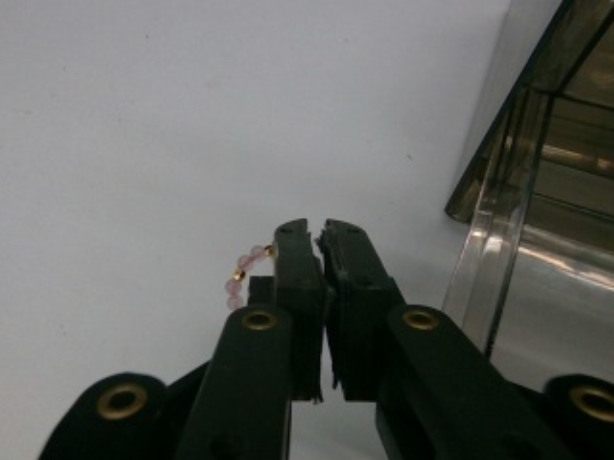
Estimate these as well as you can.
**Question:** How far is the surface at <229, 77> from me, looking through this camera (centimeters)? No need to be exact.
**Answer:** Approx. 21 centimeters

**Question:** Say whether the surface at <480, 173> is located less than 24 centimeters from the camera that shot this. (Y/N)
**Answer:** Y

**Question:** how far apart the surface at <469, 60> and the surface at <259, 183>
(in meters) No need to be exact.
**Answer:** Approx. 0.12 meters

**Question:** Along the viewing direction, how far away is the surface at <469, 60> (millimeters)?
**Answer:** Approx. 212 millimeters

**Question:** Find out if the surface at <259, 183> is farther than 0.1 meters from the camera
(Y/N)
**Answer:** Y

